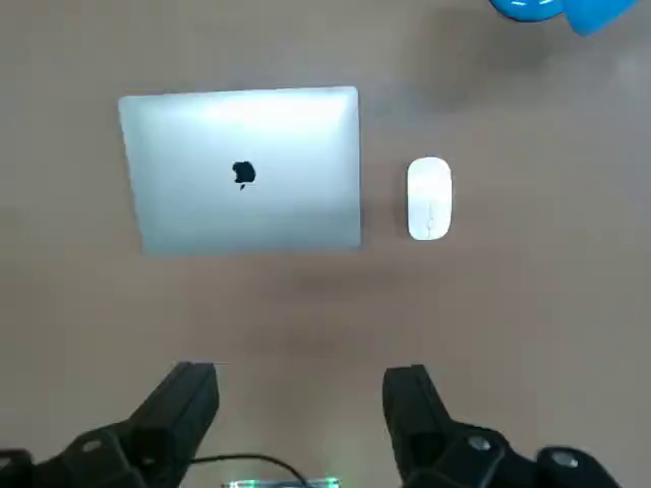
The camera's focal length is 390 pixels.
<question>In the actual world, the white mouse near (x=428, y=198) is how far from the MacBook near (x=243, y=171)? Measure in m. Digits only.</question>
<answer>0.249</answer>
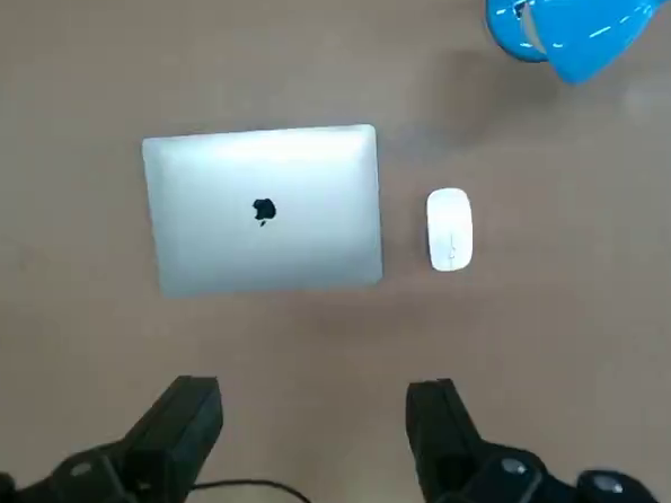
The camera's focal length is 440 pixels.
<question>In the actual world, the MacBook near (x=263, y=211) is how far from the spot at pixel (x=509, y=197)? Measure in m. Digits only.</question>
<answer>0.333</answer>
